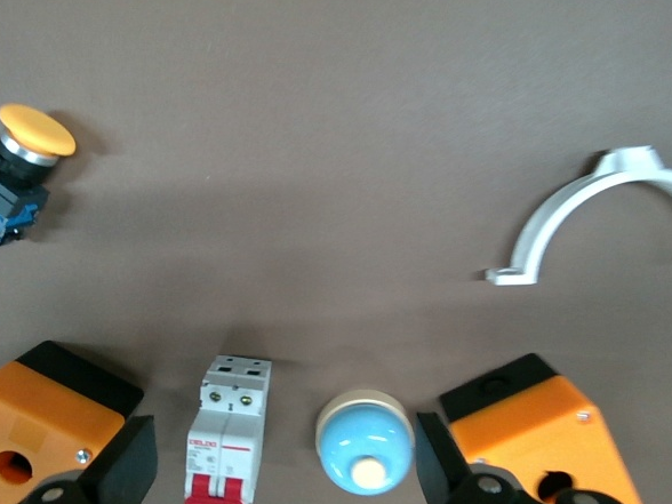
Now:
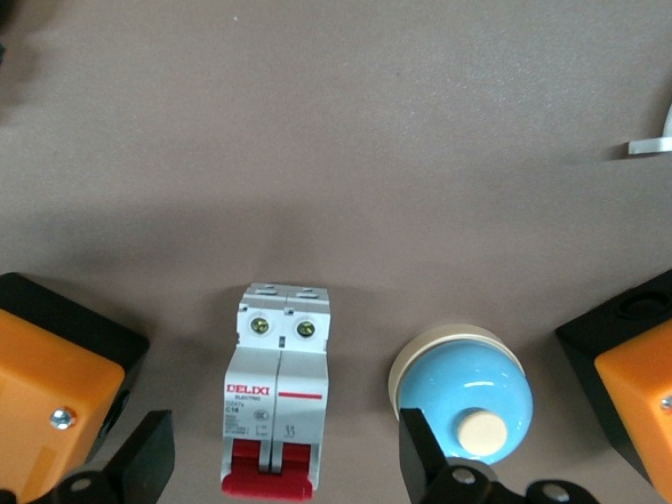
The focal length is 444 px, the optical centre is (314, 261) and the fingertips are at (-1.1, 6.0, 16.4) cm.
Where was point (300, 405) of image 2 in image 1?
[236, 454]
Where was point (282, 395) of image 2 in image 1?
[225, 447]
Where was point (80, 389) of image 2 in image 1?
[94, 434]
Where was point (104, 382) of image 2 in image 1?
[110, 428]
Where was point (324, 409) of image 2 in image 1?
[252, 456]
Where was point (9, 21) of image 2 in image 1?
[52, 174]
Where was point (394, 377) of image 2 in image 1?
[319, 425]
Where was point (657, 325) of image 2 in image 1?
[494, 402]
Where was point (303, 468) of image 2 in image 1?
[237, 494]
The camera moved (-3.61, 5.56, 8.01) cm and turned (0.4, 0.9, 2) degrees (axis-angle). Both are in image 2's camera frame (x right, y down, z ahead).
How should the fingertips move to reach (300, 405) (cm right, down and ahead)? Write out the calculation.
Match in image 1: (236, 454)
Lens distortion: small
With the camera's turn undone = (236, 454) rotated by (-0.4, -0.9, -2) degrees = (235, 461)
Disparity in x = 235 - 300 = -65 px
Pixels from centre = 235 - 314 = -79 px
Depth = (focal length * move right - pixels from centre * move ahead) / disparity = (444 * (-3.61) - (-79) * 8.01) / (-65) = (-1602.84 - (-632.79)) / (-65) = -970.05 / (-65) = 14.9 cm
Right of the camera = (x - centre x) * depth / focal length = (300 - 314) * 14.9 / 444 = -0.5 cm
Down from the camera = (y - centre y) * depth / focal length = (405 - 261) * 14.9 / 444 = 4.8 cm
From the fingertips = (right, down, depth) - fingertips = (-0.5, 4.8, 14.9) - (-1.1, 6.0, 16.4) = (0.6, -1.2, -1.5) cm
Is that point where the fingertips would close? maybe
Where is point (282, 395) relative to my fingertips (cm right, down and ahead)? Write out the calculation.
Match in image 1: (225, 447)
Lens distortion: small
With the camera's turn undone = (225, 447) rotated by (-0.4, -0.9, -2) degrees = (224, 454)
Disparity in y = 454 - 395 = 59 px
Pixels from centre = 454 - 261 = 193 px
Depth = (focal length * move down - pixels from centre * move ahead) / disparity = (444 * 5.56 - 193 * 8.01) / 59 = (2468.64 - 1545.93) / 59 = 922.71 / 59 = 15.6 cm
Right of the camera = (x - centre x) * depth / focal length = (282 - 314) * 15.6 / 444 = -1.1 cm
Down from the camera = (y - centre y) * depth / focal length = (395 - 261) * 15.6 / 444 = 4.7 cm
From the fingertips = (right, down, depth) - fingertips = (-1.1, 4.7, 15.6) - (-1.1, 6.0, 16.4) = (0.0, -1.3, -0.8) cm
Is that point where the fingertips would close? maybe
